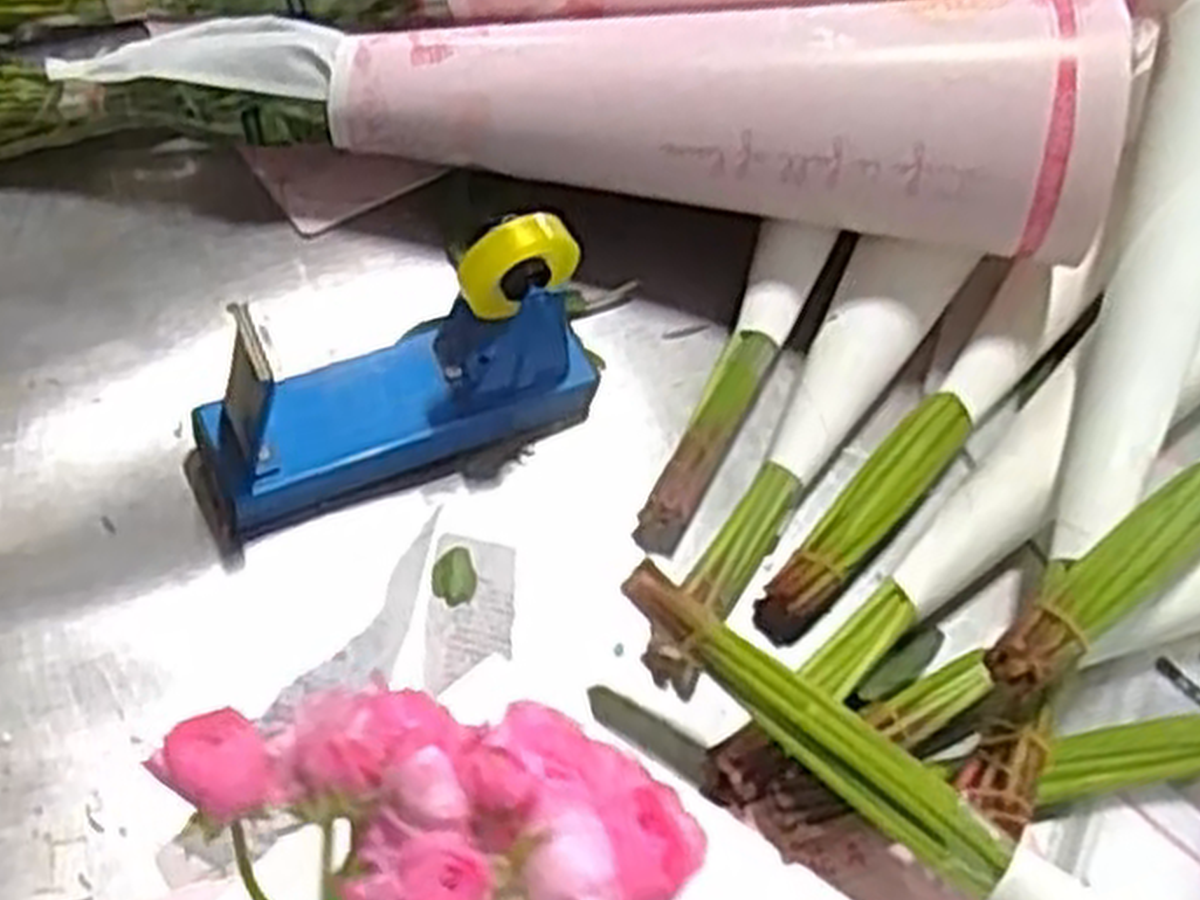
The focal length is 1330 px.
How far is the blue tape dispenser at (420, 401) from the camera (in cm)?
64.8
